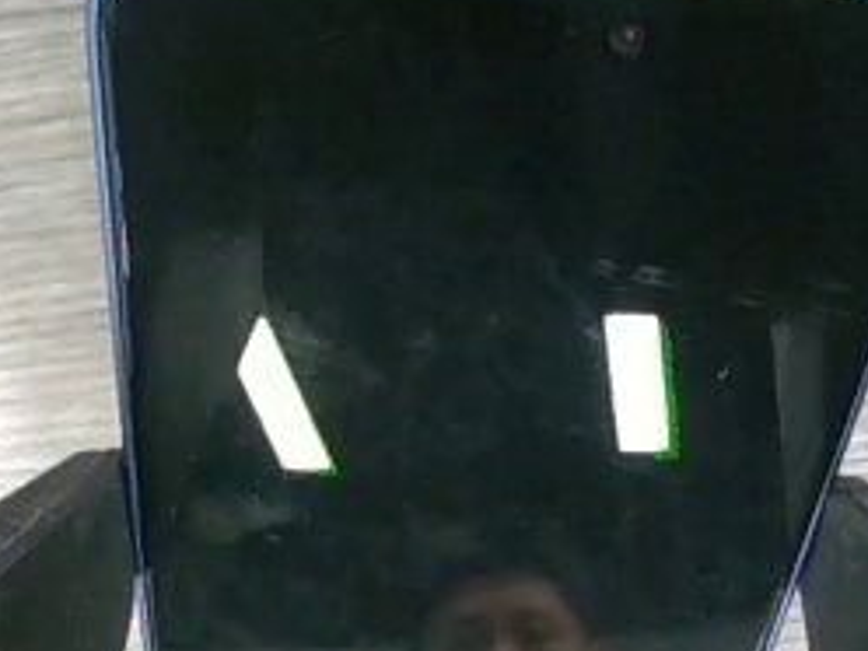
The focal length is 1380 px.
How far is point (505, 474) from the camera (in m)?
0.134
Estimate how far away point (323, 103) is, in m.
0.112
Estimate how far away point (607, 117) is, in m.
0.112
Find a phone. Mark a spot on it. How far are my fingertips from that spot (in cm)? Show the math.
Where the fingertips would meet: at (465, 503), depth ≈ 14.9 cm
Phone: at (523, 208), depth ≈ 11.7 cm
Ahead = object depth − fingertip depth = 11.7 − 14.9 = -3.2 cm
Right of the fingertips ≈ 0.5 cm
Down from the fingertips ≈ -2.9 cm
Straight-line distance = √(ahead² + right² + down²) = √((-3.2)² + 0.5² + (-2.9)²) = 4.3 cm
